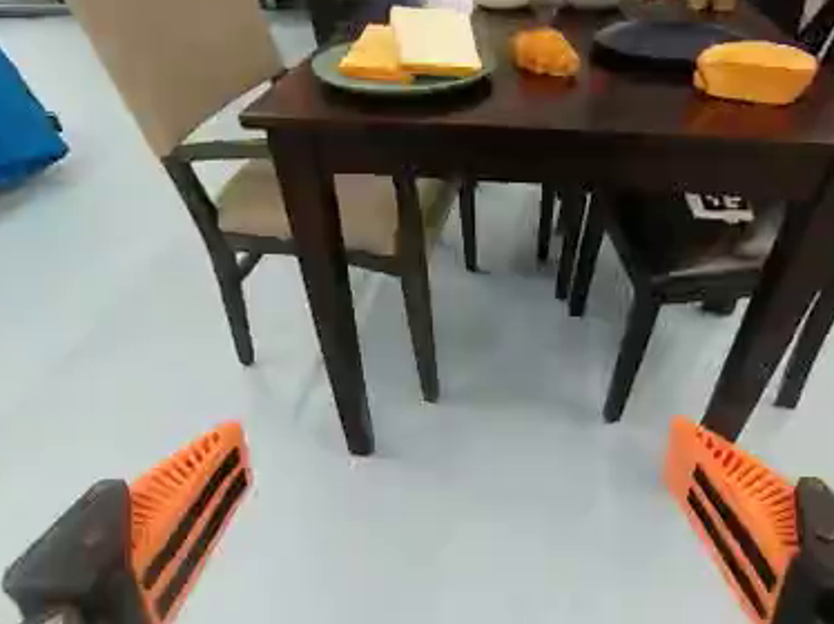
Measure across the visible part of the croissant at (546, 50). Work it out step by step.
True size ≈ 10.3 cm
Edge pixels: (509, 47), (578, 54)
Size in pixels = √((578 - 509)² + (54 - 47)²) = 69 px
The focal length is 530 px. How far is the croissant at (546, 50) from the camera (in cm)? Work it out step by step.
Distance = focal length × true size / size in pixels = 530 × 10.3 / 69 = 79.1 cm
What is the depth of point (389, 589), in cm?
92.8
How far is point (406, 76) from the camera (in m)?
0.697
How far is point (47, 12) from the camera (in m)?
4.328
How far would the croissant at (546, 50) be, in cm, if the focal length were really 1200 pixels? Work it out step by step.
Distance = focal length × true size / size in pixels = 1200 × 10.3 / 69 = 179.1 cm
